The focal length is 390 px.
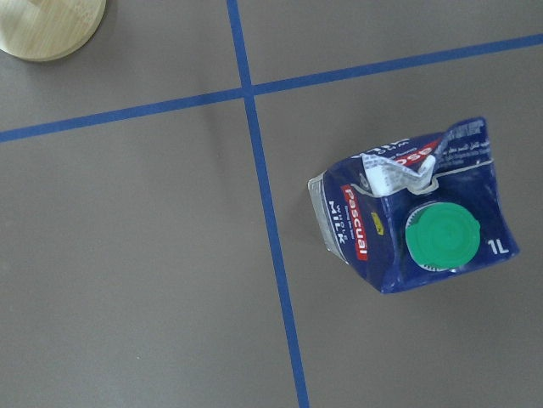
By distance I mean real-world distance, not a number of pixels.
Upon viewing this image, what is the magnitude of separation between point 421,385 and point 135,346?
0.918ft

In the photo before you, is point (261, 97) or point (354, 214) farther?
point (261, 97)

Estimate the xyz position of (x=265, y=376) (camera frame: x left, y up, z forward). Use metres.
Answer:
(0.007, -0.165, 0.382)

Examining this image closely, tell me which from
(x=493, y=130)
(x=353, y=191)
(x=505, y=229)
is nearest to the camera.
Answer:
(x=505, y=229)

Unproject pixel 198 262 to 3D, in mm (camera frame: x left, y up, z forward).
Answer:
(71, -54, 382)

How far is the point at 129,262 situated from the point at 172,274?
44mm

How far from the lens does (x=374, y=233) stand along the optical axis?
0.685 feet

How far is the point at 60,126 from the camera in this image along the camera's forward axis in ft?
1.250

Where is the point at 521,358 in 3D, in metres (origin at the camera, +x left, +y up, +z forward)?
(-0.242, -0.147, 0.381)

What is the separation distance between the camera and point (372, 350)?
0.382m

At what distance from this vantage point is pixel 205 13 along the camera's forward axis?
38.0cm

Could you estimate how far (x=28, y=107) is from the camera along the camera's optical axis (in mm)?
381

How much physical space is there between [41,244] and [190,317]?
0.527 feet

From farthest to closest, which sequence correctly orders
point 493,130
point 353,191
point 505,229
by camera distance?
point 493,130 > point 353,191 > point 505,229

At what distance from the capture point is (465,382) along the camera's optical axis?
1.252ft

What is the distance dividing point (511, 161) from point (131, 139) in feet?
1.204

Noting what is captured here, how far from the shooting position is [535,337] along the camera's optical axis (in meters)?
0.381

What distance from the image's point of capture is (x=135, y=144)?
0.381 metres

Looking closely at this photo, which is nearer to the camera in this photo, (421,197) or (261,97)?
(421,197)

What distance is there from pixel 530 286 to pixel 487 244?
0.811 feet

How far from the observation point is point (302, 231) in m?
0.381

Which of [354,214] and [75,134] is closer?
[354,214]

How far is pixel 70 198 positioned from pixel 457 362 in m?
0.407
